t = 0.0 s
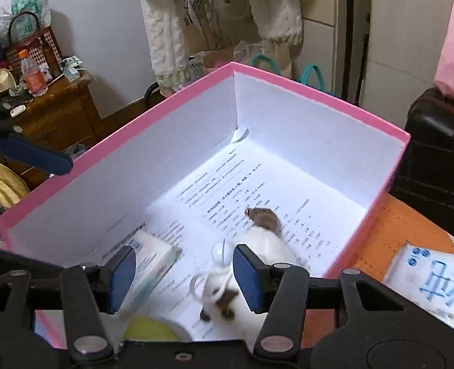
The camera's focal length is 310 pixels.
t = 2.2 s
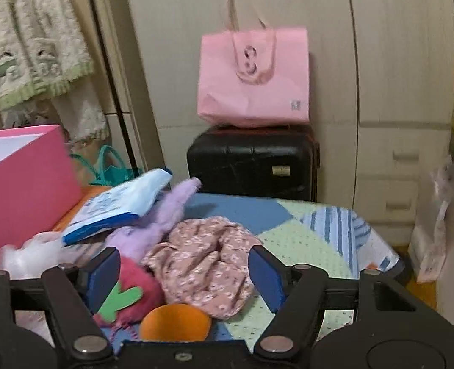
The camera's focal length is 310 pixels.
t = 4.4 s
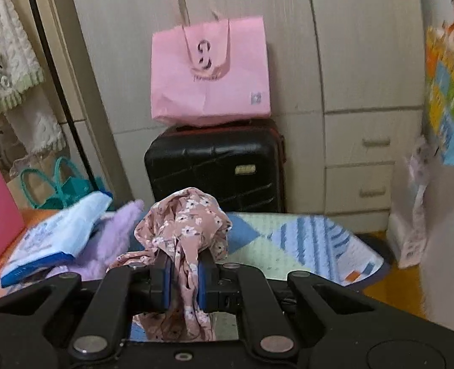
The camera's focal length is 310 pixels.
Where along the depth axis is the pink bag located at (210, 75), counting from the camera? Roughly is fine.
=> 77 cm
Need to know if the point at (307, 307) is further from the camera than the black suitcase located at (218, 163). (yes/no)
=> No
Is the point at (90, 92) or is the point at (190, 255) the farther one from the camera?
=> The point at (90, 92)
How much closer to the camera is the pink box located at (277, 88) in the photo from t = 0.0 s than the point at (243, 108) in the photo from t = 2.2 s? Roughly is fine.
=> 53 cm
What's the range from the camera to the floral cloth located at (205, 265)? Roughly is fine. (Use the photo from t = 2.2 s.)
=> 22 cm
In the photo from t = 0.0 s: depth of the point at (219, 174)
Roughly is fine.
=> 37 cm
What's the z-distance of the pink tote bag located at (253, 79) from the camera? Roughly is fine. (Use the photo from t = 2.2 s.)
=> 82 cm
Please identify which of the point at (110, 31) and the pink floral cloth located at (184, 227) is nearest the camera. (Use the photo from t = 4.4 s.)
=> The pink floral cloth located at (184, 227)
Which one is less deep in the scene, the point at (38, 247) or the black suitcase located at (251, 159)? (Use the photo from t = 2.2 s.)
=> The point at (38, 247)
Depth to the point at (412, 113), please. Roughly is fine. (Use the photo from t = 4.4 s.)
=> 86 cm
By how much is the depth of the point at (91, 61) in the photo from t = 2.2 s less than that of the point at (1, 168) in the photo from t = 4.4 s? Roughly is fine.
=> 22 cm
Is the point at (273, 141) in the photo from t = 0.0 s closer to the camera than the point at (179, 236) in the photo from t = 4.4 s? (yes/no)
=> No
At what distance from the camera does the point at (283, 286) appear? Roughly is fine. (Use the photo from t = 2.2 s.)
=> 10 cm
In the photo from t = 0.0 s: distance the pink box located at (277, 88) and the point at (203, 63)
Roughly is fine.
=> 88 cm
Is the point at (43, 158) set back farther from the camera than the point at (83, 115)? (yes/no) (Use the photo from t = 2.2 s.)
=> No
